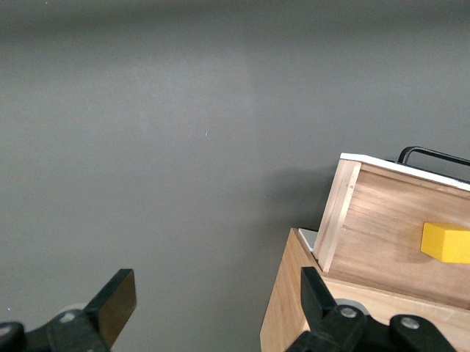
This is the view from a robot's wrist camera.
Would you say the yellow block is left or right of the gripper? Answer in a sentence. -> The yellow block is positioned to the gripper's right.
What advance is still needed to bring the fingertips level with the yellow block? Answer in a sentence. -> The gripper's remaining advance to be level with the yellow block is 23.0cm.
